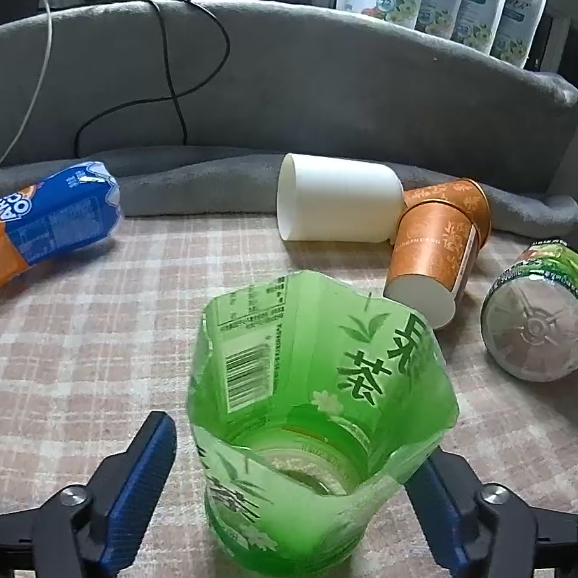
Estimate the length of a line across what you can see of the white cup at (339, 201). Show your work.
Real size ≈ 6.7 cm
Endpoints: (339, 241), (341, 159)
Apparent size = sqrt((341 - 339)^2 + (241 - 159)^2) = 82 px
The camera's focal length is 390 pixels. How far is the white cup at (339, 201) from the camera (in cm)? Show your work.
Depth = focal length * real size / apparent size = 390 * 6.7 / 82 = 31.9 cm
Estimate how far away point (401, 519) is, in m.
0.168
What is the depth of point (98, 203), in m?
0.260
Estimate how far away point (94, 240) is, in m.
0.281
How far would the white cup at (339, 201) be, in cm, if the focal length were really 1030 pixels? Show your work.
Depth = focal length * real size / apparent size = 1030 * 6.7 / 82 = 84.2 cm
